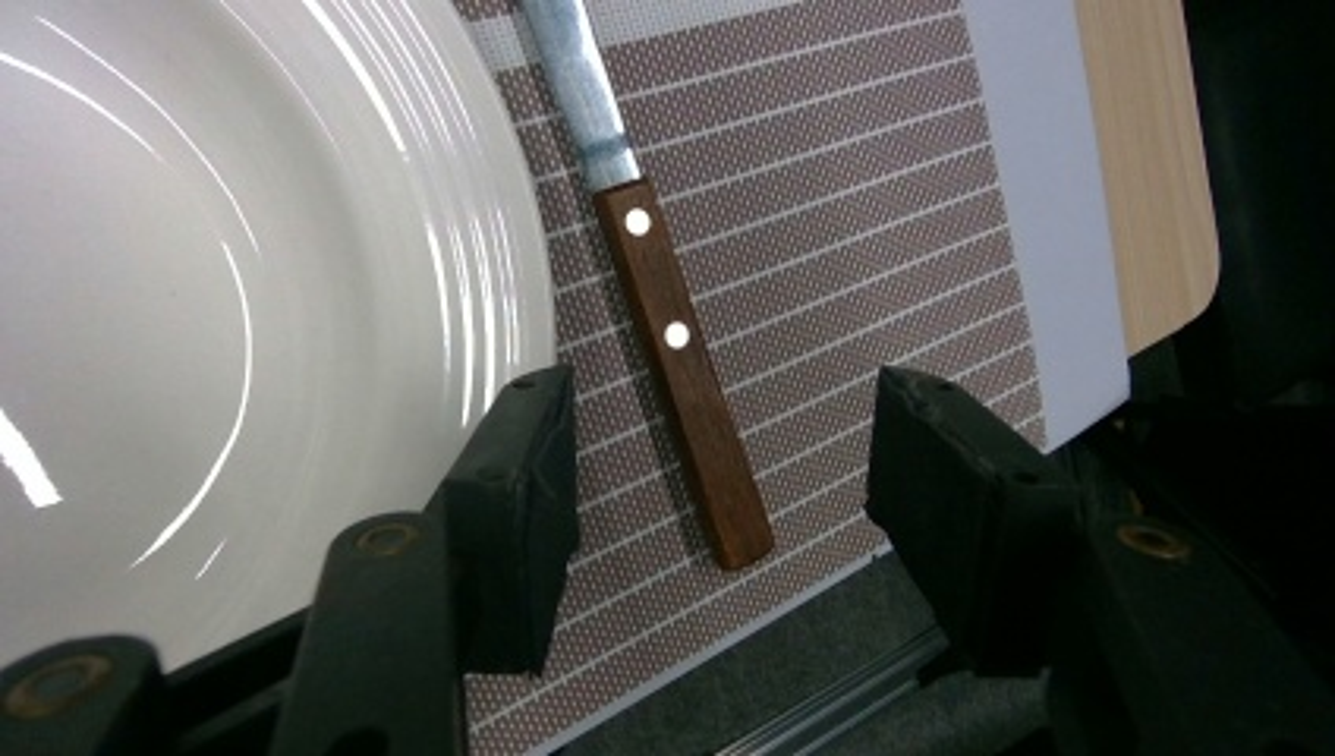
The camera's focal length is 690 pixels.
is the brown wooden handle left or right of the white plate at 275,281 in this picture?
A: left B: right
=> B: right
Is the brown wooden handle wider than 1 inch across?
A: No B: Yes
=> A: No
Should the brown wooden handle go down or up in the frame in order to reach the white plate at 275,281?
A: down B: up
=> B: up
